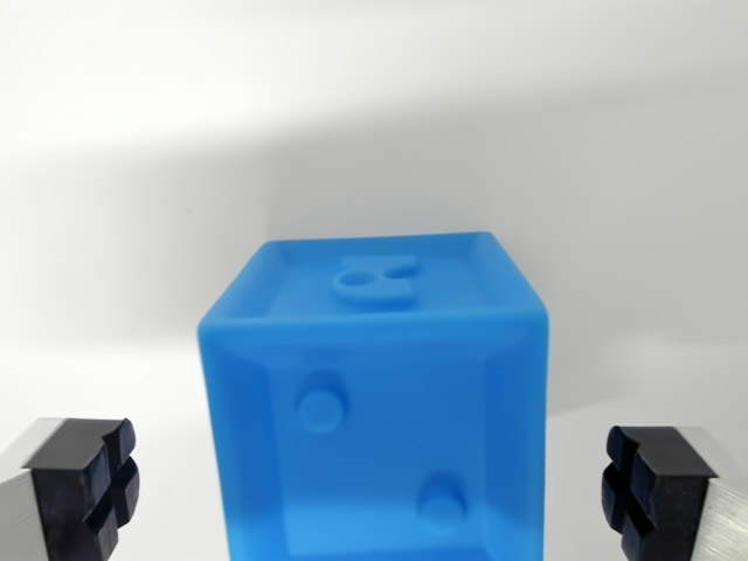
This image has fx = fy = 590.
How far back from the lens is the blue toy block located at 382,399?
It's about 9.6 centimeters away.
